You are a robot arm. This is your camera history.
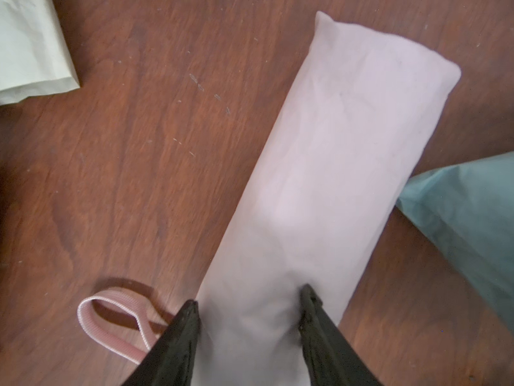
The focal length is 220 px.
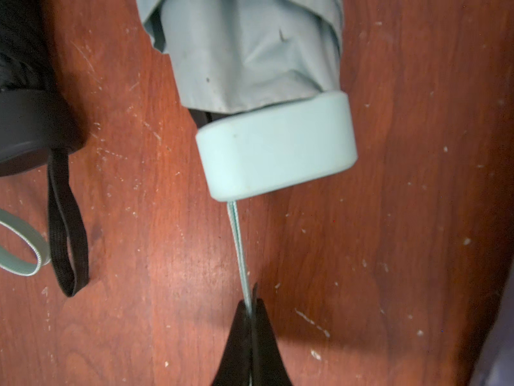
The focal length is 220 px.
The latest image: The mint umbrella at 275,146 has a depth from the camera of 6.0 centimeters.
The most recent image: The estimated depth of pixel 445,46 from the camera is 8.4 centimeters.
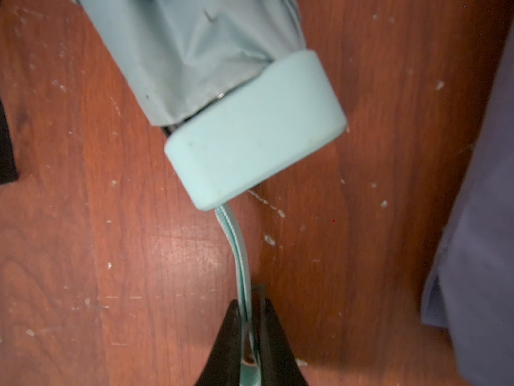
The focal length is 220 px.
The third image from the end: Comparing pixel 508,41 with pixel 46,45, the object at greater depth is pixel 508,41.
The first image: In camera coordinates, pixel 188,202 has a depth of 12.3 centimeters.
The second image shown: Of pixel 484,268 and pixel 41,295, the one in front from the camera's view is pixel 484,268.
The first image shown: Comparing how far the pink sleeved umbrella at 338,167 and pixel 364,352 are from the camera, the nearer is the pink sleeved umbrella at 338,167.
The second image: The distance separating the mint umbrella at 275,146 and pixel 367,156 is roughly 5.3 centimeters.
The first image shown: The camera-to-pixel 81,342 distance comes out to 11.8 centimeters.
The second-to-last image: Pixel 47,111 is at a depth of 9.4 centimeters.
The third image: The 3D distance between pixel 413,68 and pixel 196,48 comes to 7.3 centimeters.
